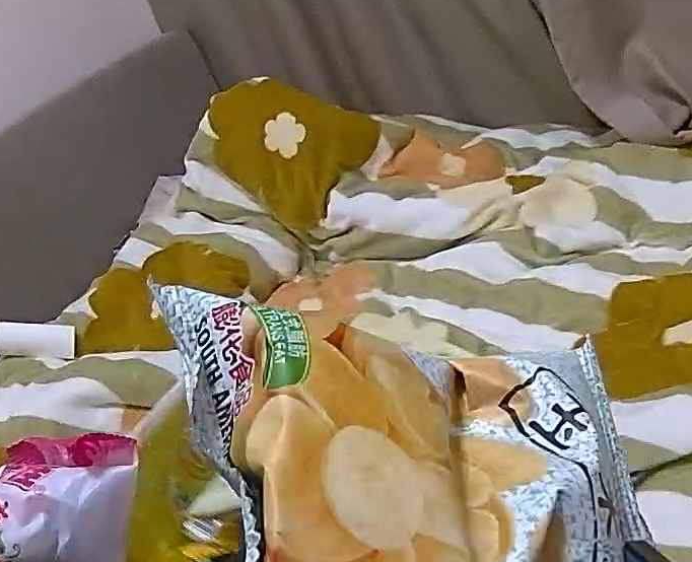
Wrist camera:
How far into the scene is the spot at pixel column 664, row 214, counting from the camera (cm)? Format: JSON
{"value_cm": 104}

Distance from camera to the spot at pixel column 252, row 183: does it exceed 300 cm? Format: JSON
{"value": false}

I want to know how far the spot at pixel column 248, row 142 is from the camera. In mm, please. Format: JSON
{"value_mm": 1312}

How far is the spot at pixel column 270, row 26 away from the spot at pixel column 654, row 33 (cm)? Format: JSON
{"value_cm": 85}

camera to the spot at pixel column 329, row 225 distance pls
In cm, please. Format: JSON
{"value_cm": 127}

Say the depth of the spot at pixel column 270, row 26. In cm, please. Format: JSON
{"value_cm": 166}

